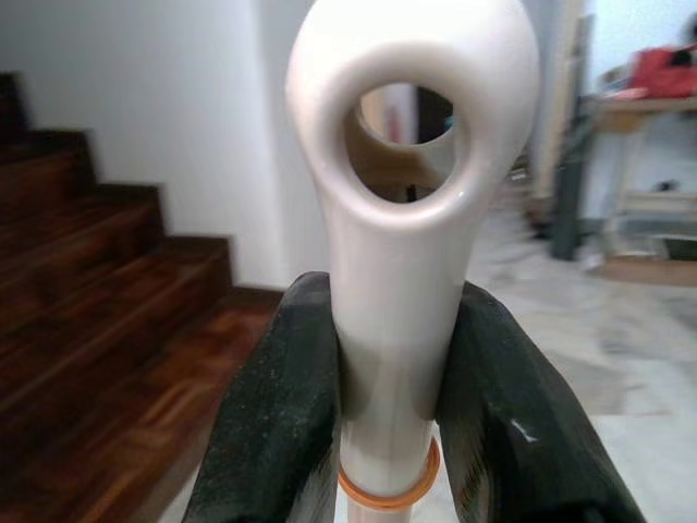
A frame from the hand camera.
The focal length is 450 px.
What's the distance from my viewpoint to the spot at (415, 470)? Looks like 0.101 m.
From where the camera is, is the spot at (144, 467) the more distant one compared to the spot at (378, 378)? yes
what's the real distance the spot at (389, 305) to the spot at (144, 467) They're about 0.955 m apart.
i need the depth for the spot at (389, 305) Around 0.065 m.
Is the spot at (23, 393) farther from the camera than the spot at (426, 301), or is it the other way around? The farther one is the spot at (23, 393).
